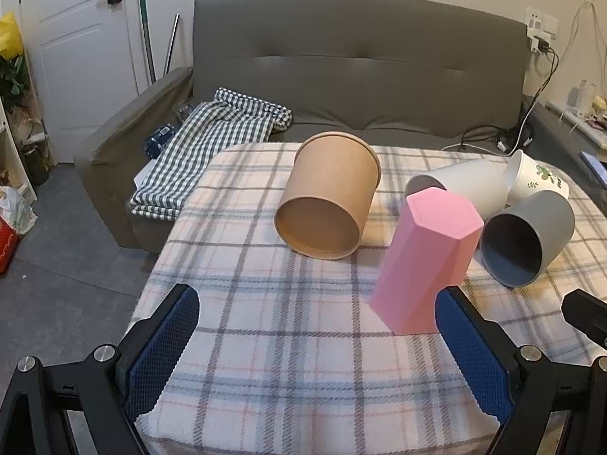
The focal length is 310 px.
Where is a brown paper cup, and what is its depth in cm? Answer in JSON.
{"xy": [323, 210], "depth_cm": 24.4}
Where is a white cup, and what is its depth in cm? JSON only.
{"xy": [478, 181], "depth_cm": 27.2}
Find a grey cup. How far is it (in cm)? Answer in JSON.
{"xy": [520, 240], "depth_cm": 27.6}
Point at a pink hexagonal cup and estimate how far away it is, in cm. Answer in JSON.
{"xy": [439, 229], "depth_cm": 16.9}
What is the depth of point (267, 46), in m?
0.913
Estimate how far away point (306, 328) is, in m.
0.219
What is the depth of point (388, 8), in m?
0.820
